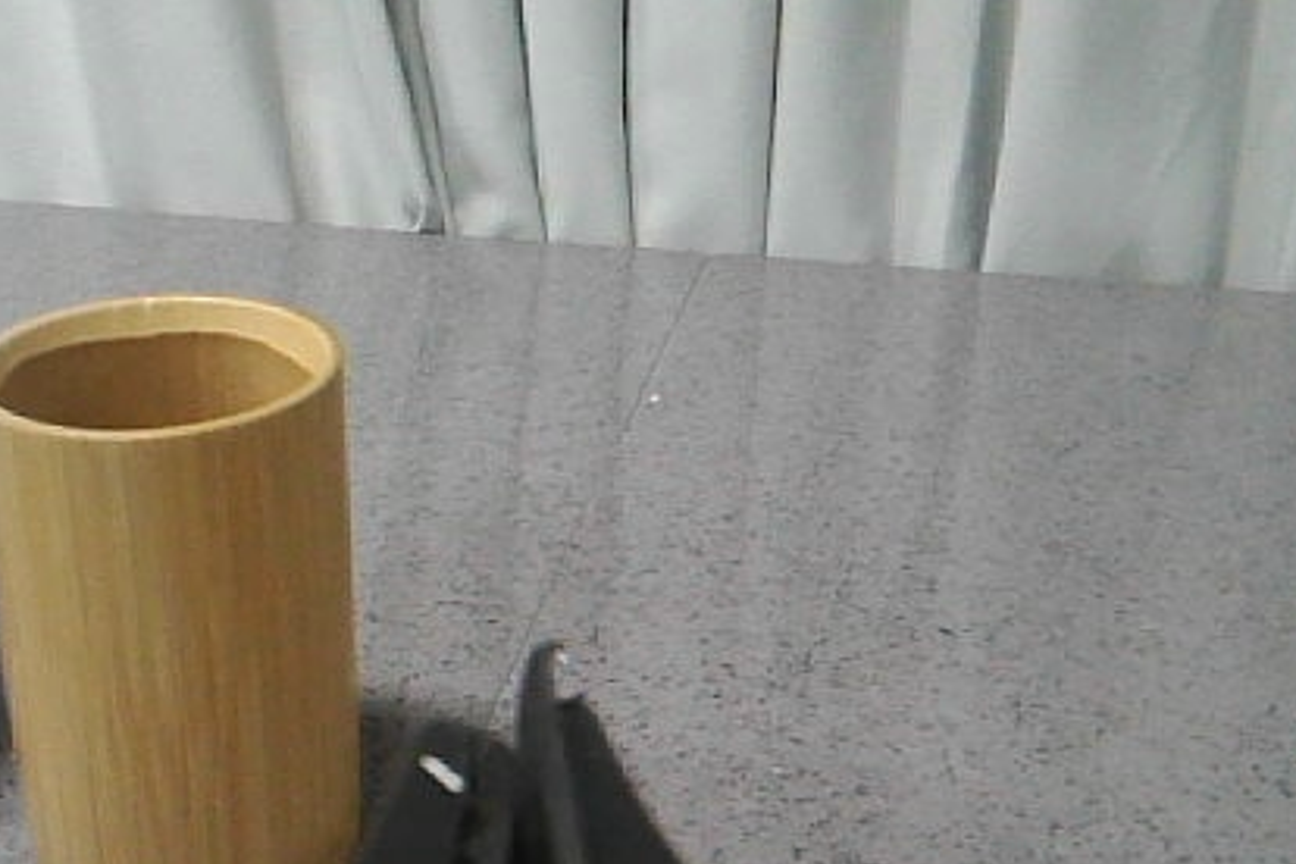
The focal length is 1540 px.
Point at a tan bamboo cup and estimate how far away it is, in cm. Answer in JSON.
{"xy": [158, 433], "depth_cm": 30.6}
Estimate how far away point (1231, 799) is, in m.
0.398
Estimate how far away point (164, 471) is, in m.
0.308
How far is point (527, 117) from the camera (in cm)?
82.7
